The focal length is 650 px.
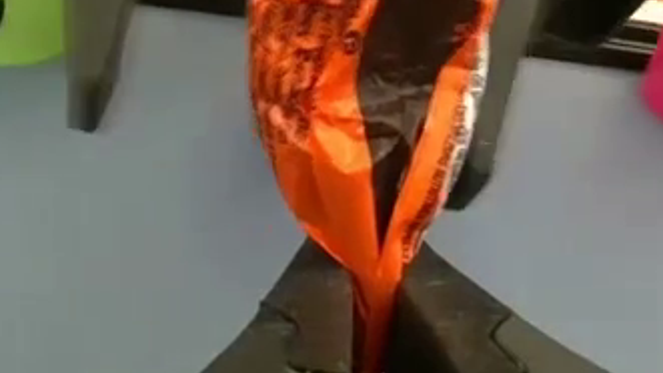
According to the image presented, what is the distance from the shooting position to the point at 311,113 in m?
0.083

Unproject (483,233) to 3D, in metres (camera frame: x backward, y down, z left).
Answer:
(-0.381, 0.026, -0.087)

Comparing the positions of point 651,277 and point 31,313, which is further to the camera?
point 651,277

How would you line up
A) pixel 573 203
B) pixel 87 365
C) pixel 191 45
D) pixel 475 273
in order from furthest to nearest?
pixel 191 45
pixel 573 203
pixel 475 273
pixel 87 365

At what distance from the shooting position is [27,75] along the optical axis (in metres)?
0.397

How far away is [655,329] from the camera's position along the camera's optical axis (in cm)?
35.3

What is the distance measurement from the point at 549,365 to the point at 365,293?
28 millimetres

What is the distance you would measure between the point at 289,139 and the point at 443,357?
1.31 inches

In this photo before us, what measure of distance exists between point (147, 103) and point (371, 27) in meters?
0.347

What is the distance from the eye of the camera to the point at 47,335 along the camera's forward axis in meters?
0.271

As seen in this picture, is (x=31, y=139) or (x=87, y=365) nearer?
(x=87, y=365)

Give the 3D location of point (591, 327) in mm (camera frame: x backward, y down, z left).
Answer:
(-344, 72, -133)

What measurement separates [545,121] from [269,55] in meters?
0.442

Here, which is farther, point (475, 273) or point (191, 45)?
point (191, 45)

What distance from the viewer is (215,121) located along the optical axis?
15.90 inches

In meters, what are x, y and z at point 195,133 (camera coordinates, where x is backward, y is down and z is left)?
(-0.391, -0.033, 0.083)

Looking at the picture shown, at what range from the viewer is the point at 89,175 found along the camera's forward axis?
1.133ft

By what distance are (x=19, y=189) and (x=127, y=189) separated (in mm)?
54

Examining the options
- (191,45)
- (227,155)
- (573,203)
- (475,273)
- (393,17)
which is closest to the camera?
(393,17)

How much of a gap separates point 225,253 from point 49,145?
0.122m

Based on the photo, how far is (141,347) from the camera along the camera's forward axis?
0.277 meters

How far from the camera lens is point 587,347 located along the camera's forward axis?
13.15 inches

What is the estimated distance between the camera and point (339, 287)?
82mm
